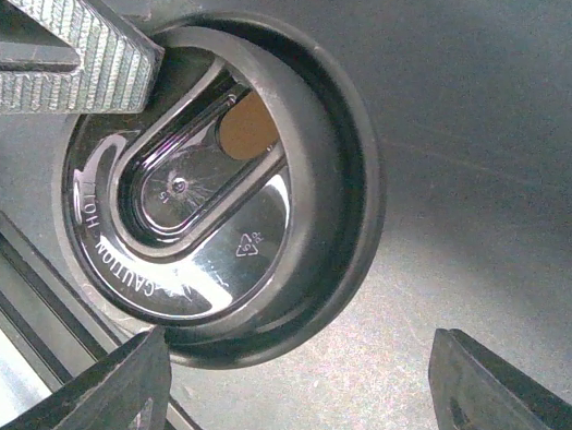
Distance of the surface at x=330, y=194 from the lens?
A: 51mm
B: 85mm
B

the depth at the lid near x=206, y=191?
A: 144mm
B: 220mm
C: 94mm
C

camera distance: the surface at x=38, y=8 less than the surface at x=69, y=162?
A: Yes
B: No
A

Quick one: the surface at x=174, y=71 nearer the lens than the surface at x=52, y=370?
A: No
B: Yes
B

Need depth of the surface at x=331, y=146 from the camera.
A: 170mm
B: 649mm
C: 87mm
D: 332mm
C

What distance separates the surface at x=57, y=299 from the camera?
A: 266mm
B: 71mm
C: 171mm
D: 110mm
A

